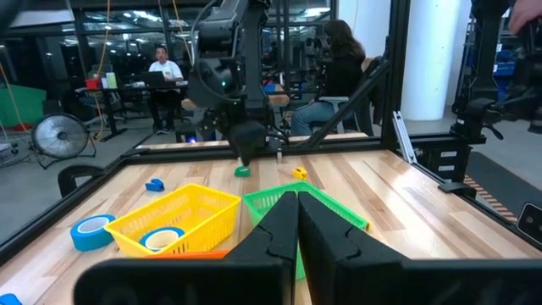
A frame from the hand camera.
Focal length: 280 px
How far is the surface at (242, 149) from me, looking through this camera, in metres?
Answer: 0.543 metres
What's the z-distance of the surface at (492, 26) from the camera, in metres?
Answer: 0.649 metres
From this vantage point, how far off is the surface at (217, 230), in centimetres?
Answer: 38.8 centimetres
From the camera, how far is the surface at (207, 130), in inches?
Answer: 20.2 inches
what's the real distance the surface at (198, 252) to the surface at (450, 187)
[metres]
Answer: 0.467 metres
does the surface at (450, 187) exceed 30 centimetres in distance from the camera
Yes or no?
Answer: yes
